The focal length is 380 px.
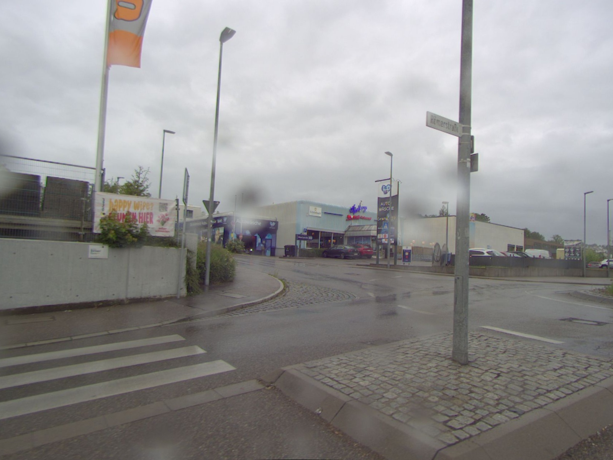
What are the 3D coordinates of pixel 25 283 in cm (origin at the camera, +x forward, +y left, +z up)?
(811, 611, -112)

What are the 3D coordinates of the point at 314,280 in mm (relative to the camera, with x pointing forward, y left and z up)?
(15065, -309, -1940)

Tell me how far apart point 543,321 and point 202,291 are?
9.32 m

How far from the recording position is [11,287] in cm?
796

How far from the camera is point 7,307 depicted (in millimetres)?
7877

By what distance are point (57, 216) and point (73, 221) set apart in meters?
0.36

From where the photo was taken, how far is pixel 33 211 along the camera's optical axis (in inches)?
352

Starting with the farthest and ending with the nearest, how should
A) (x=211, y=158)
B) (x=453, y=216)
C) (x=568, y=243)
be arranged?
(x=568, y=243) → (x=211, y=158) → (x=453, y=216)

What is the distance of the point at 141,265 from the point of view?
9560 millimetres

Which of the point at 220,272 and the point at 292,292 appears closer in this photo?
the point at 292,292

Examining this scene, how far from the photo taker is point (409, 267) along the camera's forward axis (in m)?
27.7

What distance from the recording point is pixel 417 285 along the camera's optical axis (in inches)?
609

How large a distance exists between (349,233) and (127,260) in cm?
3835

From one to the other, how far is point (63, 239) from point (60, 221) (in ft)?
1.83

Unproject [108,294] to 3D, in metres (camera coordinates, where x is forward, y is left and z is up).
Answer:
(9.05, 4.80, -1.51)

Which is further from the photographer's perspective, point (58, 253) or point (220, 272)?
point (220, 272)

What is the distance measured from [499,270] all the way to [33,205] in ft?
97.7

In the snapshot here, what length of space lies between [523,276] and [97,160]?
26706mm

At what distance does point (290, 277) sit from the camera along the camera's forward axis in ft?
52.4

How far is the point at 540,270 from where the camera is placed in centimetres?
3380

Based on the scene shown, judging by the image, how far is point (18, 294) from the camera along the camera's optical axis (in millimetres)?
8020

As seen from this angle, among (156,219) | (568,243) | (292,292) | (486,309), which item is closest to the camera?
(486,309)

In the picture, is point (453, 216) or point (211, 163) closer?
point (453, 216)
